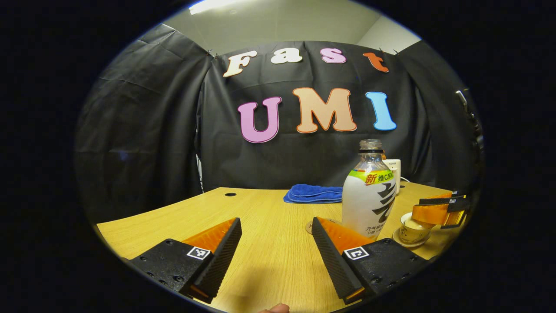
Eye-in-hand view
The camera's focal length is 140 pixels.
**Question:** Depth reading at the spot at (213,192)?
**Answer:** 62.5 centimeters.

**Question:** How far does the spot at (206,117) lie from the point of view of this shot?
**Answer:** 75.4 centimeters.

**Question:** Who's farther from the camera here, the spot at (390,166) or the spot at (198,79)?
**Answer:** The spot at (198,79).

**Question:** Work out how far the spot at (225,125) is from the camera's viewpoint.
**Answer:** 77.9 centimeters.

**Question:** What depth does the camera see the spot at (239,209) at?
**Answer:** 41.4 centimeters.

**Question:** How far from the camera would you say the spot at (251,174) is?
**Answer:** 77.9 centimeters.

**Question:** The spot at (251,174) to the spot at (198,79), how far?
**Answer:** 86.3 centimeters.

